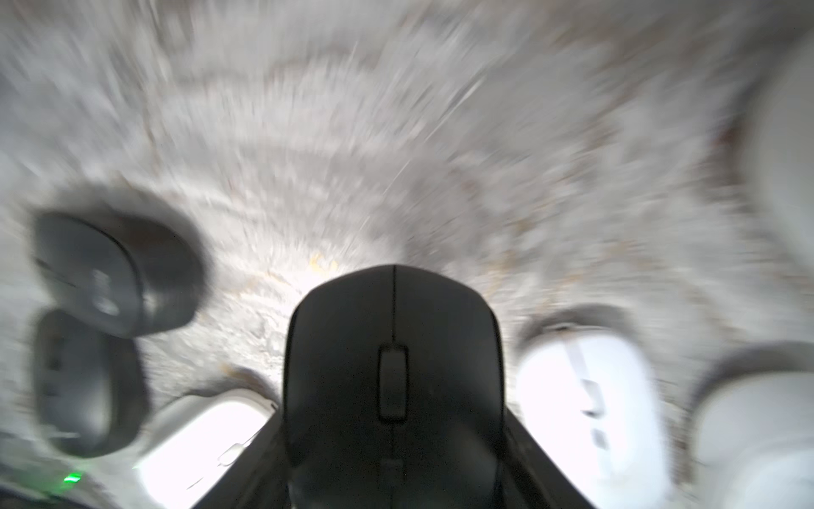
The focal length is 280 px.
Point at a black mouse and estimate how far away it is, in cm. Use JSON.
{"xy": [391, 428], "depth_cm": 6.4}
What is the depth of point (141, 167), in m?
0.144
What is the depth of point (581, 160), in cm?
12.4
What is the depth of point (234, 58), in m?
0.127
